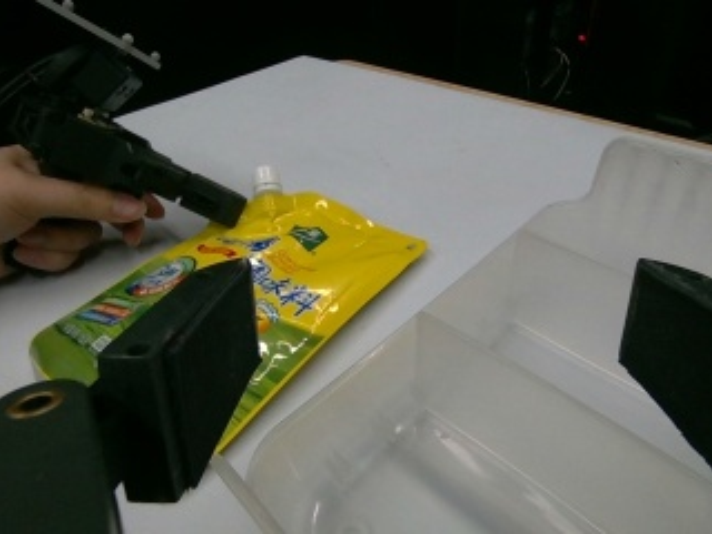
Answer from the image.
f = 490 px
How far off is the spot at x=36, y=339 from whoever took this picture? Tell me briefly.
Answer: About 0.281 m.
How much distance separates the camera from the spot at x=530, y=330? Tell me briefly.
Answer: It's 0.258 m away.
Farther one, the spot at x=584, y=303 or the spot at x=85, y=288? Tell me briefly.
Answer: The spot at x=85, y=288, it's more distant.
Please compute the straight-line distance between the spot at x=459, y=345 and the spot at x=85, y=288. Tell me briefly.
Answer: I get 0.270 m.
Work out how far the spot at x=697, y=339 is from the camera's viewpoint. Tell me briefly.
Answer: It's about 0.075 m away.
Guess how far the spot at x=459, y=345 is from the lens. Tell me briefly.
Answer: Looks like 0.181 m.
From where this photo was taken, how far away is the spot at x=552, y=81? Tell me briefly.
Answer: I'd say 1.775 m.
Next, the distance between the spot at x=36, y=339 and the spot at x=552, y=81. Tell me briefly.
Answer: Around 1.909 m, point to point.
